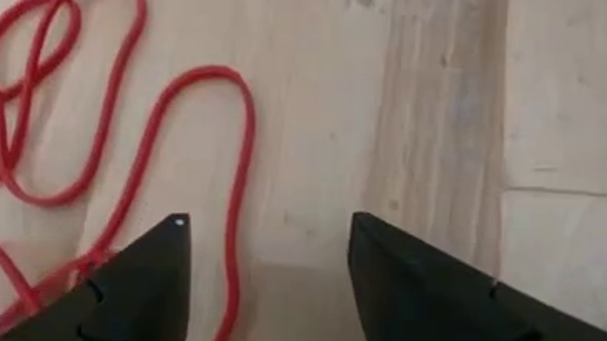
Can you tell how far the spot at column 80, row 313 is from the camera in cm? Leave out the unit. 6
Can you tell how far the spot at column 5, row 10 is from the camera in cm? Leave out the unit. 16
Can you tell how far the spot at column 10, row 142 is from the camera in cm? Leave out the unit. 14
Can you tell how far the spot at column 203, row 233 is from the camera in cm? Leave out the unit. 12
